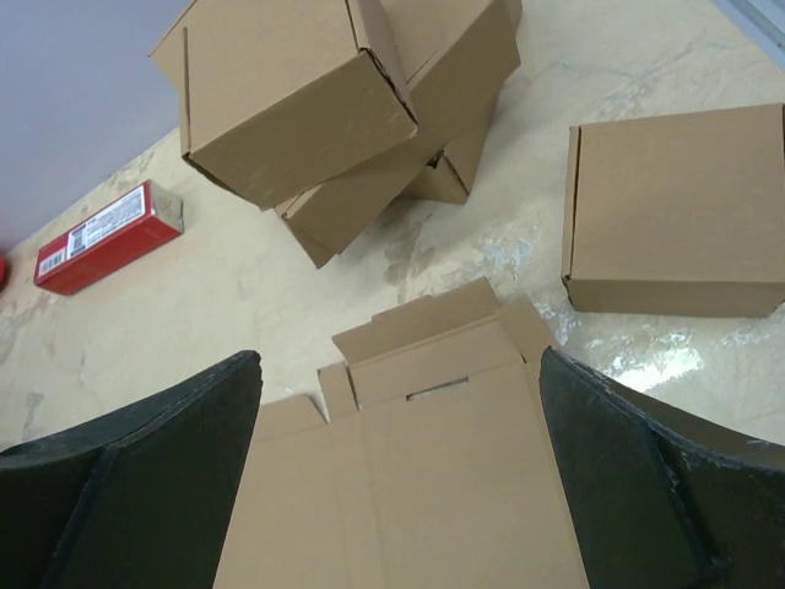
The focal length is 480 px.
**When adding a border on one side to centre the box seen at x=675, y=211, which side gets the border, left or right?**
right

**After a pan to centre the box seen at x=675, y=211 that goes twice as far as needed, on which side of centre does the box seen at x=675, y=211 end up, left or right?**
left

